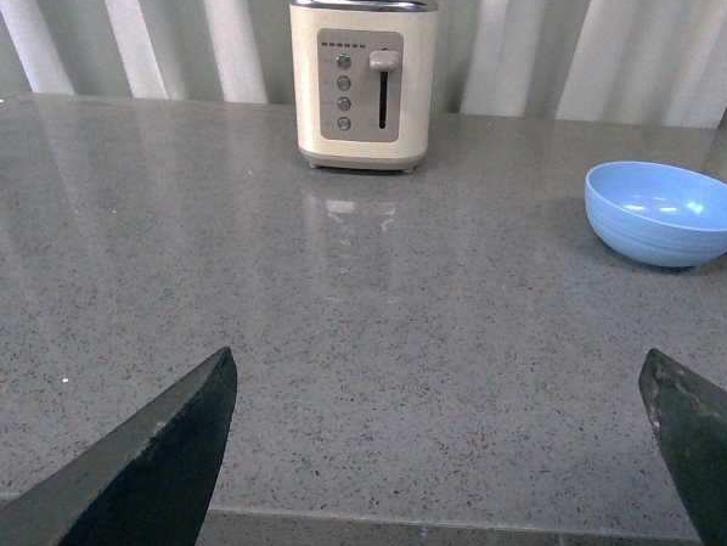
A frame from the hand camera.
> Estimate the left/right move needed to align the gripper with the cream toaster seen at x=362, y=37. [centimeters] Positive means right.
-3.3
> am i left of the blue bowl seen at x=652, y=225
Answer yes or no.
yes
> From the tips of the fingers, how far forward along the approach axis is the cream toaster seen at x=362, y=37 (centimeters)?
43.1
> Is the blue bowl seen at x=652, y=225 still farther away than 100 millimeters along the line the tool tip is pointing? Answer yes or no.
yes
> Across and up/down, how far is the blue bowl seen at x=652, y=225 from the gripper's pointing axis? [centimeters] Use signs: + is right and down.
[18.8, 8.6]
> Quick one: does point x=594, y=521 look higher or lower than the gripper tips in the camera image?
lower
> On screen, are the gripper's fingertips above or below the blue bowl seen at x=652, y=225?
below
